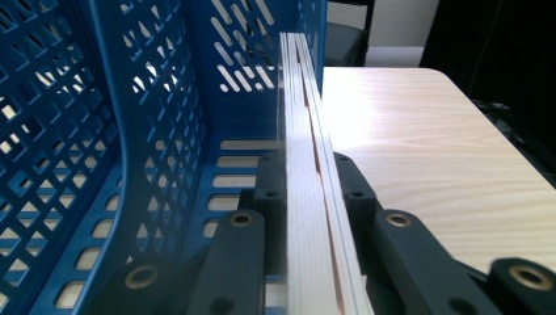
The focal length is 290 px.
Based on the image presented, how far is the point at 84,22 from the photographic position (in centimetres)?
21.2

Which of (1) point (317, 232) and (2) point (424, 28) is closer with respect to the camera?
(1) point (317, 232)

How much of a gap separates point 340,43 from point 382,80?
75.1 cm

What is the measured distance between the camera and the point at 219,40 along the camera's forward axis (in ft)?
0.778

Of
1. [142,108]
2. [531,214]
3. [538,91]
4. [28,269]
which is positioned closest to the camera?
[142,108]

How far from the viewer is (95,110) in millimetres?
234

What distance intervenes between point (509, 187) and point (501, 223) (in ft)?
0.163

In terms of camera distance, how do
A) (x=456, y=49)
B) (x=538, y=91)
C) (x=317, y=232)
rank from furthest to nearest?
(x=456, y=49) → (x=538, y=91) → (x=317, y=232)

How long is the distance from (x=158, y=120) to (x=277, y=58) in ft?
0.433

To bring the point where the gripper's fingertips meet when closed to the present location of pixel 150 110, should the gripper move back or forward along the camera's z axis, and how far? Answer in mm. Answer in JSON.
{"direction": "forward", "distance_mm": 36}

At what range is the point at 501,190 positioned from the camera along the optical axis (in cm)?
25.2

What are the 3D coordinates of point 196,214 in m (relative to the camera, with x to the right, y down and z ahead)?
(-0.065, 0.046, 0.226)

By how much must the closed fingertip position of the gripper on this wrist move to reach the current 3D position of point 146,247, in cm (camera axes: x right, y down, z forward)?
(-7.7, 4.0, 3.4)

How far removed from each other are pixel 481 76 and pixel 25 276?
1.579 metres

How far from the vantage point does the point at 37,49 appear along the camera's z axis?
0.586ft

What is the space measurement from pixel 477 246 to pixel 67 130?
0.318 metres

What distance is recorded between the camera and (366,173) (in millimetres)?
265

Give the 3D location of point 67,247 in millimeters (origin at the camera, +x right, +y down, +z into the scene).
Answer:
(-151, 65, 203)

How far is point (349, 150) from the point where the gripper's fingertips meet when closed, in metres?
0.188

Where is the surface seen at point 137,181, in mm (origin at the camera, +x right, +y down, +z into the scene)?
(-66, 12, 134)

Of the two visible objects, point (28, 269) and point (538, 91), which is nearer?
point (28, 269)

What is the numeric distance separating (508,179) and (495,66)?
4.094ft

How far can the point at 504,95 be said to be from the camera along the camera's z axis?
3.979 feet

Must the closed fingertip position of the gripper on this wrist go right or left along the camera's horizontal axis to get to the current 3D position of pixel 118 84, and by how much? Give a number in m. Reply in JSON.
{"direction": "left", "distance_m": 0.074}

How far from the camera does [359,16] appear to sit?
1367mm

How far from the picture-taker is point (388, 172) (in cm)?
26.7

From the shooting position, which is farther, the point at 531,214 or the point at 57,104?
the point at 531,214
